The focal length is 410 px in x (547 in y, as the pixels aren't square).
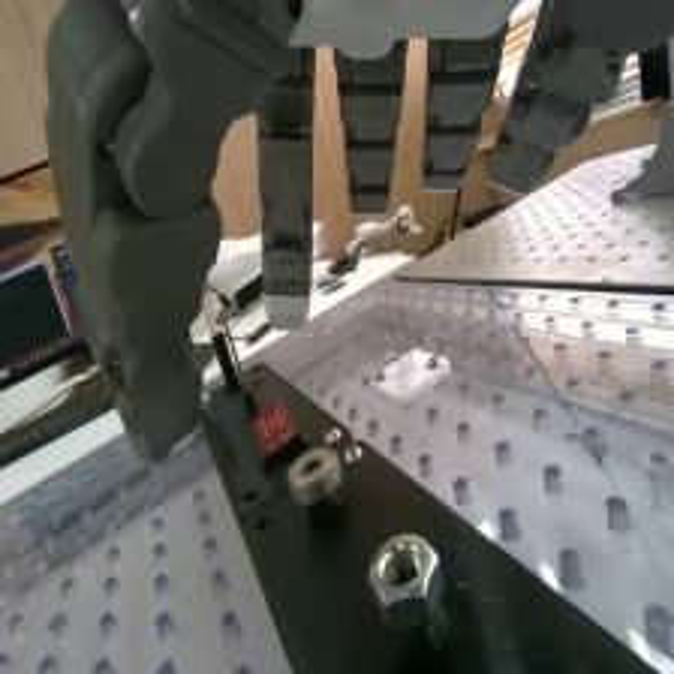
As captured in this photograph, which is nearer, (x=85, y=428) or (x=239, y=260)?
(x=85, y=428)

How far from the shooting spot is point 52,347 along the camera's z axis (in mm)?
914

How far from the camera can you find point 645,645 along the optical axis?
10.4cm

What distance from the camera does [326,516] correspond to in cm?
17.7

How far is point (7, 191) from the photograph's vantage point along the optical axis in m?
0.891

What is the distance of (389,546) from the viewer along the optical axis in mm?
124

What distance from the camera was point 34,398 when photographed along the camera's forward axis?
110.6 cm

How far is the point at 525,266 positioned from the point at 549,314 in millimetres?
104

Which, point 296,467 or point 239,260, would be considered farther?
point 239,260

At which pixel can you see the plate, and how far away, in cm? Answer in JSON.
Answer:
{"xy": [251, 482], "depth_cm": 22.4}

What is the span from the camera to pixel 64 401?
0.908 meters

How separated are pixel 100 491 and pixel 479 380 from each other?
28.0cm

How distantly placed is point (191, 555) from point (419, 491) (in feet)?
0.386

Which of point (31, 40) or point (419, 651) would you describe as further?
point (31, 40)

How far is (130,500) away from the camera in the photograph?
278mm

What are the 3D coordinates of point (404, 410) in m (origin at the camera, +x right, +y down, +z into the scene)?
(0.037, 0.033, 0.240)

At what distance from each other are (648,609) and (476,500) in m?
0.061

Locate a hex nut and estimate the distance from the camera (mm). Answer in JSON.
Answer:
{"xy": [404, 570], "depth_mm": 122}

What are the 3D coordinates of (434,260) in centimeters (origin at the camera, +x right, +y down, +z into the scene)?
(11.5, -7.0, 50.7)
